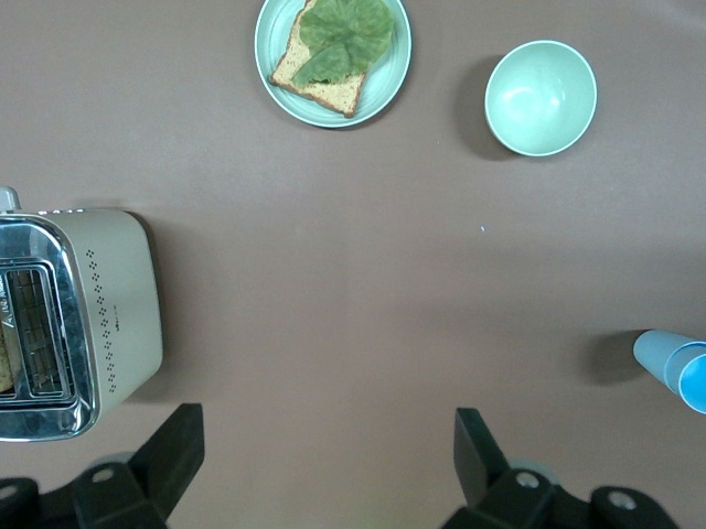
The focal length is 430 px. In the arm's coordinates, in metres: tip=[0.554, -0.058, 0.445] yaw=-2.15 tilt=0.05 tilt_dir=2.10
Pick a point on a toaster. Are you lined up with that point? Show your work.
Toaster: pixel (79, 302)
Where the gripper would land: (356, 271)
Error right in the picture ≈ -0.288 m
Error up in the picture ≈ -0.003 m
Picture right, in the arm's axes = (cos(yaw), sin(yaw)) = (cos(-2.15), sin(-2.15)) = (-0.547, -0.837)
Picture up, in the arm's axes = (-sin(yaw), cos(yaw)) = (0.837, -0.547)
Move = error right · picture right + error up · picture up = -0.288 · (-0.547, -0.837) + (-0.003) · (0.837, -0.547) = (0.155, 0.243) m
Goal = tip + move = (0.554, -0.058) + (0.155, 0.243) = (0.709, 0.185) m
Length of the move = √(0.155² + 0.243²) = 0.288 m
Lined up (within 0.02 m)? 0.288 ≥ 0.02, so no
